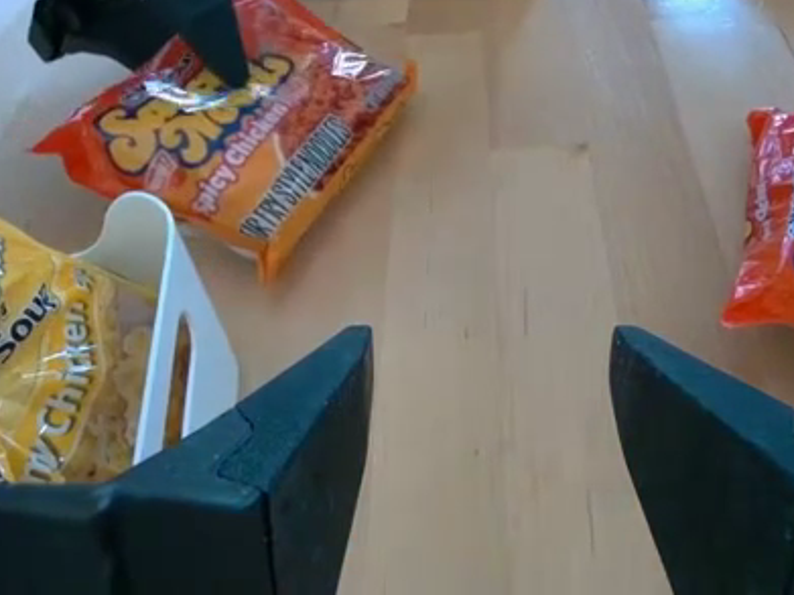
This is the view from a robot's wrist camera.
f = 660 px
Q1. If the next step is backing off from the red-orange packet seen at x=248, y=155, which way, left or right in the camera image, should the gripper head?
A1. right

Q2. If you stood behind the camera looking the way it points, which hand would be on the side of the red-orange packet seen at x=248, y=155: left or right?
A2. left

